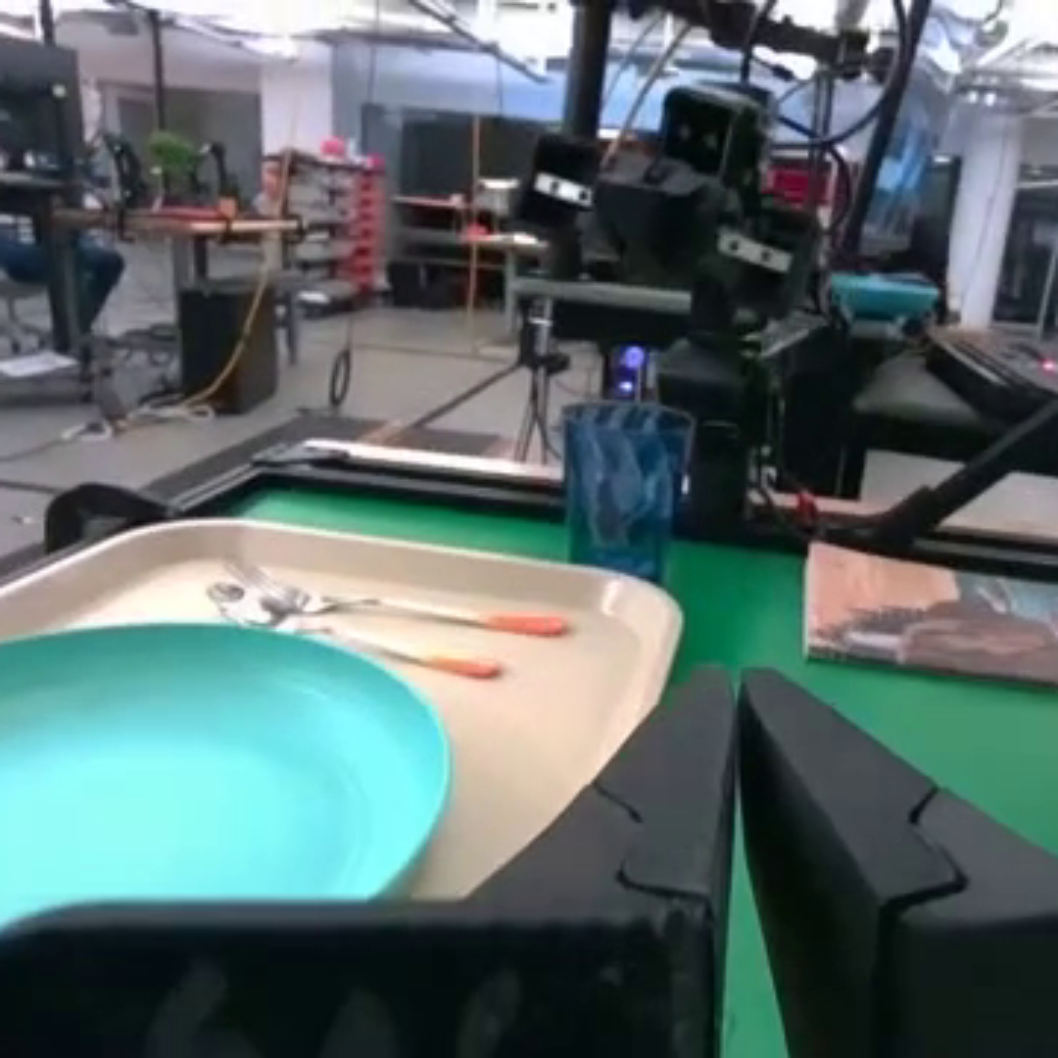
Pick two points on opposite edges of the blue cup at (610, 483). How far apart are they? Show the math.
True size ≈ 7.5 cm
Opposite edges: (565, 474), (677, 498)
Size in the image = sqrt((677 - 565)^2 + (498 - 474)^2) = 115 px
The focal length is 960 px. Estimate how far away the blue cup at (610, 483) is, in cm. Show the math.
Depth = focal length * true size / size in the image = 960 * 7.5 / 115 = 62.6 cm
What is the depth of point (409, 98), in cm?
527.1
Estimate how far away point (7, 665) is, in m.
0.409
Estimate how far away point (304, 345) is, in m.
5.577
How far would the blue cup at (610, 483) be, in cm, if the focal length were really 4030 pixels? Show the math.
Depth = focal length * true size / size in the image = 4030 * 7.5 / 115 = 262.8 cm
